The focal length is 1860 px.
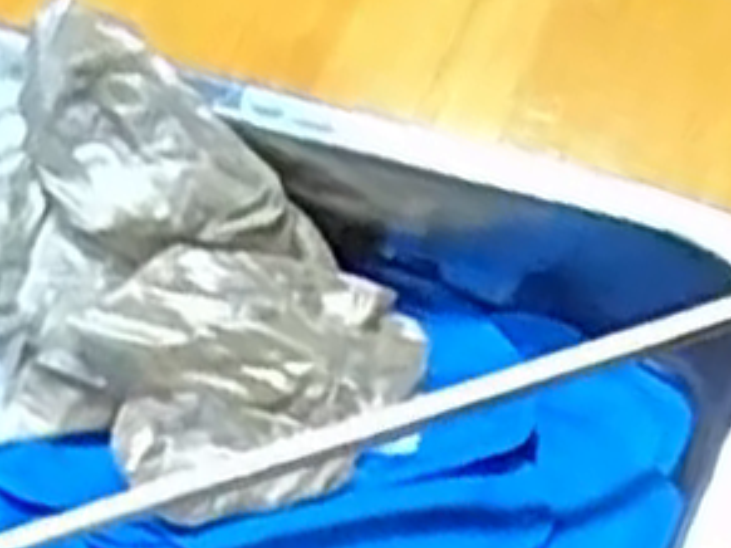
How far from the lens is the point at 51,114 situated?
1.517 feet

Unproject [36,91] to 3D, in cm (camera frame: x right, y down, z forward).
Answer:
(-8.2, -4.5, 46.4)

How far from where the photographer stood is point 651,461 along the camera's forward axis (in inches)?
16.50

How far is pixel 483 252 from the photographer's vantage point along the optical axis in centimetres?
45.3

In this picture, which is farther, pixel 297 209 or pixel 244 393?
pixel 297 209

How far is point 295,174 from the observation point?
46.8cm

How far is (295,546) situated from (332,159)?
0.340 feet

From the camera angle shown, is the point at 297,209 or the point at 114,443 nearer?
the point at 114,443

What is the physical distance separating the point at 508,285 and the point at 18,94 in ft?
0.436

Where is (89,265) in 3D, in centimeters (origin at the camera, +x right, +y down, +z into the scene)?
(-6.6, -0.2, 44.9)

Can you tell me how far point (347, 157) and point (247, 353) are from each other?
2.43 inches

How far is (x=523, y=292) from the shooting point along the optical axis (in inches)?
17.76

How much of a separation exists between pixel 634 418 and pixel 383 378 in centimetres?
5.9

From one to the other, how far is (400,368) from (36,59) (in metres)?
0.122

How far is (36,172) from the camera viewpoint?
0.463 m

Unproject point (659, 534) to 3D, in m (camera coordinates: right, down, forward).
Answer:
(0.064, 0.057, 0.407)

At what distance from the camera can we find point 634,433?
0.426 m

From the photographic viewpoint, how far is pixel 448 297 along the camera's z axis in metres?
0.458

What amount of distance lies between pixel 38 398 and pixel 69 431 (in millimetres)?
11

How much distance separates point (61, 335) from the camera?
431 mm
